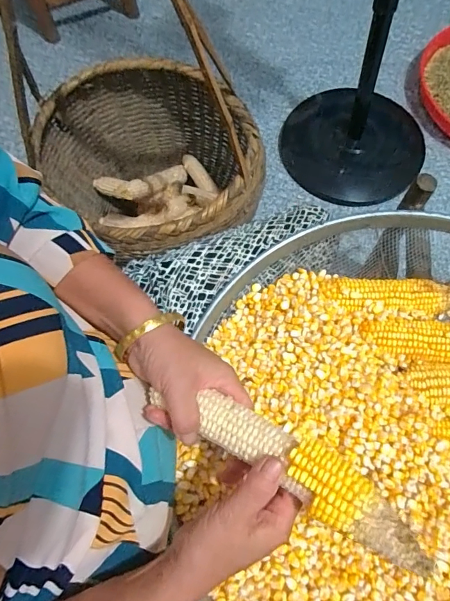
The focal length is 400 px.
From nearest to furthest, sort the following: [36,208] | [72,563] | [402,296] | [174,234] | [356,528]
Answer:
1. [356,528]
2. [72,563]
3. [36,208]
4. [402,296]
5. [174,234]

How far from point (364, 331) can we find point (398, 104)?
844 mm

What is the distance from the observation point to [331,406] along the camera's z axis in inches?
16.26

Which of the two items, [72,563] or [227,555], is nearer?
[227,555]

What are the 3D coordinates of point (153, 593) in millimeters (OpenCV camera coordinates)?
(-46, 195, 272)

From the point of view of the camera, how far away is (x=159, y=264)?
46.7 centimetres

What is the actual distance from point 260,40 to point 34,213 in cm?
104.8

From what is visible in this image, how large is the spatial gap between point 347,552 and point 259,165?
0.552m

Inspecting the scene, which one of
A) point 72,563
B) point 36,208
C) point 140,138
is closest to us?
point 72,563

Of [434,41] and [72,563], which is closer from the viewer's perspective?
[72,563]

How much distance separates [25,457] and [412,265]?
0.521 metres

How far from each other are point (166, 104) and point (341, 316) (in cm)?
60.3

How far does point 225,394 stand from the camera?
0.332m

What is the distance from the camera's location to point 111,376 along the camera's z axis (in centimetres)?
34.0

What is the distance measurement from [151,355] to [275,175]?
0.764 meters

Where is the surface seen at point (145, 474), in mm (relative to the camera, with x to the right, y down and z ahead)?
(-64, 142, 335)

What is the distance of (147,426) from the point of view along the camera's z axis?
35.1 centimetres

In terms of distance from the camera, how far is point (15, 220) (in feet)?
1.136

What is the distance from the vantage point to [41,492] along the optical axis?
0.268 meters

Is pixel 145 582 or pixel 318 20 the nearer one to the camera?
pixel 145 582

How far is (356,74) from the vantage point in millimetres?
1068

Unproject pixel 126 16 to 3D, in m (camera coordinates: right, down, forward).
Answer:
(-0.275, -0.812, 1.151)

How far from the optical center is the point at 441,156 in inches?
37.70
